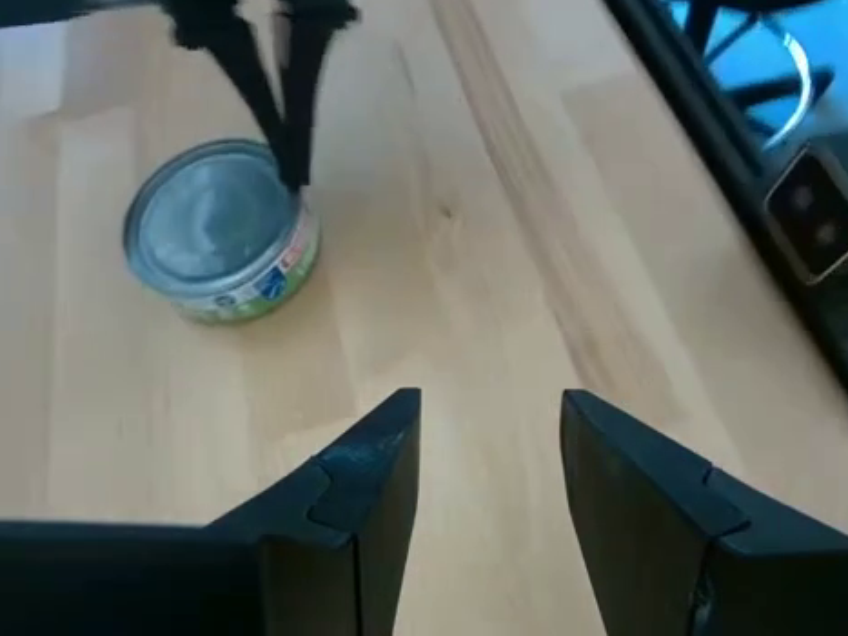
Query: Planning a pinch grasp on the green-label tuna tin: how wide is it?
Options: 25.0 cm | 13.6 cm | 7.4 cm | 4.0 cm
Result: 7.4 cm
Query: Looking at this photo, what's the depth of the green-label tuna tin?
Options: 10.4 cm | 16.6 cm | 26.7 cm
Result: 26.7 cm
